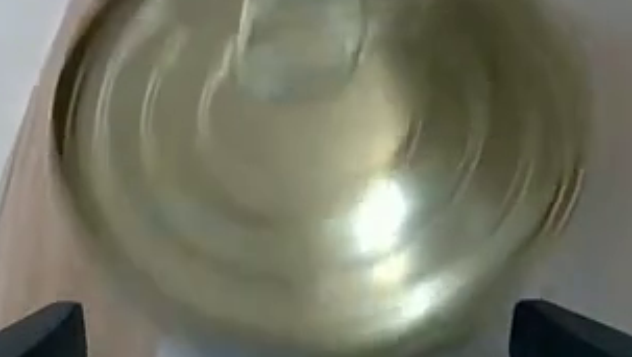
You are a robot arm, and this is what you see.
Of the two, the spot at (x=605, y=109) and the spot at (x=140, y=326), the one nearest the camera is the spot at (x=140, y=326).
The camera's distance to the spot at (x=192, y=353) comes out to 12 cm.
In this image, the depth of the spot at (x=245, y=24) is roughly 11 cm.
Measured from the camera, the farther of the spot at (x=136, y=335) and the spot at (x=610, y=59) is the spot at (x=610, y=59).
